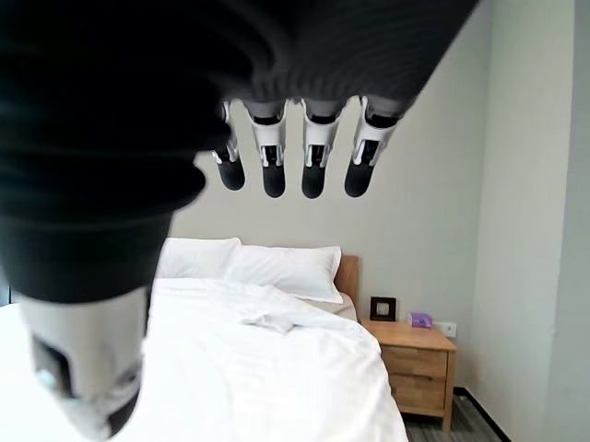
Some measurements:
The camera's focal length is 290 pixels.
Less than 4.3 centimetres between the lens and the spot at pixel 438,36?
Nope.
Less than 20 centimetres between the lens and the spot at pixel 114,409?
Yep.
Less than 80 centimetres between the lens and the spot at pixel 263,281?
Nope.
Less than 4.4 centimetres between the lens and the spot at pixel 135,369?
Nope.
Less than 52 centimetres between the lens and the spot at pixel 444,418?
Nope.
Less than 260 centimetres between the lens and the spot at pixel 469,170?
Yep.
